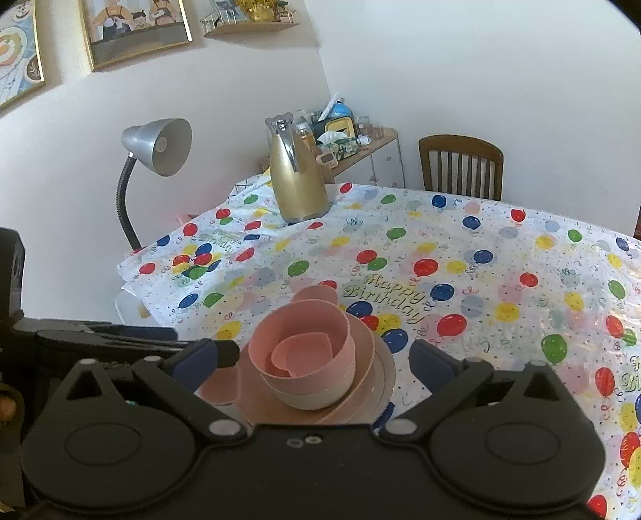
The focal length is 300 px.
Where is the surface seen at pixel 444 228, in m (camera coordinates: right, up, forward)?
(0.289, 0.099, 0.616)

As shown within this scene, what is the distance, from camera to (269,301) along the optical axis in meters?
0.565

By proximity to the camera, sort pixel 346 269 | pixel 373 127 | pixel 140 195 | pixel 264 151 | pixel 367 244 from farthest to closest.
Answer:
pixel 373 127 → pixel 264 151 → pixel 140 195 → pixel 367 244 → pixel 346 269

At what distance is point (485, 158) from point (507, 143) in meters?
0.162

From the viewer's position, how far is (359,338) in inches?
15.19

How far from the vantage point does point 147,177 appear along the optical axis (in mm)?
874

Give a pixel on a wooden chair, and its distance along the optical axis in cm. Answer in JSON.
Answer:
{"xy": [460, 168], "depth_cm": 123.6}

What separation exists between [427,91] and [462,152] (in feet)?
1.081

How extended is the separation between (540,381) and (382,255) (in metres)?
0.538

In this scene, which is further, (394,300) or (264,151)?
(264,151)

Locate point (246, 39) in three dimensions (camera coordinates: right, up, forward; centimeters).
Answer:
(-29.1, 99.6, 95.7)

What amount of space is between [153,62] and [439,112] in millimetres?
1217

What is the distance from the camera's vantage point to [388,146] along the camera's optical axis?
4.270ft

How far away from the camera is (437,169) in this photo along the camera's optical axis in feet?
4.368

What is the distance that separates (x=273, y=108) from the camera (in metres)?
1.182

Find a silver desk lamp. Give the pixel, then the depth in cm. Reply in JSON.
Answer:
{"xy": [156, 147], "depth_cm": 54.3}

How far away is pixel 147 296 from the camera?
62.6cm

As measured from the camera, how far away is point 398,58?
1.089 metres

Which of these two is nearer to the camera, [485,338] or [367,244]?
[485,338]
